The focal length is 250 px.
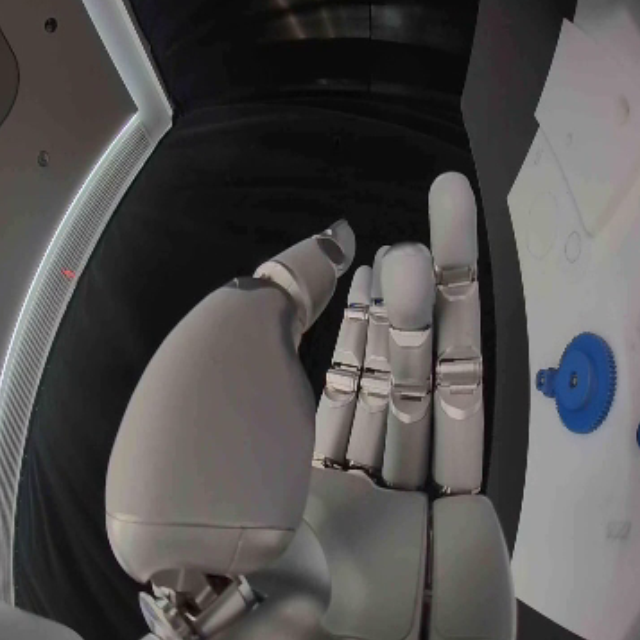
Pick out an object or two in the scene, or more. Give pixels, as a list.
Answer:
- gear [581, 384]

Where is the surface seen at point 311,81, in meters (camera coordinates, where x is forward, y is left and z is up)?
(1.051, 0.025, 0.999)

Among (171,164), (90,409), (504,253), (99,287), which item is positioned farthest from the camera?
(171,164)

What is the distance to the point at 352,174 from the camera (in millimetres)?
784

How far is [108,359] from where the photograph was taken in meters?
0.70

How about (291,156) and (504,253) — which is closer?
(504,253)

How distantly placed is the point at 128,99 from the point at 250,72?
887 mm

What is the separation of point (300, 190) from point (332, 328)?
1.449 feet

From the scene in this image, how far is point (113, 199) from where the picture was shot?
3.452ft

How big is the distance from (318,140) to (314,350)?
2.322ft

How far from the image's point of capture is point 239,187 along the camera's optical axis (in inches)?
34.08

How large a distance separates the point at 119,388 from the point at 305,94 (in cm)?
135.4

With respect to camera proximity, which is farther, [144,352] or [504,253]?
[144,352]

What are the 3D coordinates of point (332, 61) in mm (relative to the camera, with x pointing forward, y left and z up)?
(951, -86, 1015)

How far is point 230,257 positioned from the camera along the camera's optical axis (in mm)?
747

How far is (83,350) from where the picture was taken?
0.74 m

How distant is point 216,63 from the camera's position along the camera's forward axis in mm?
1072

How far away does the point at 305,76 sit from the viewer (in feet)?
3.40
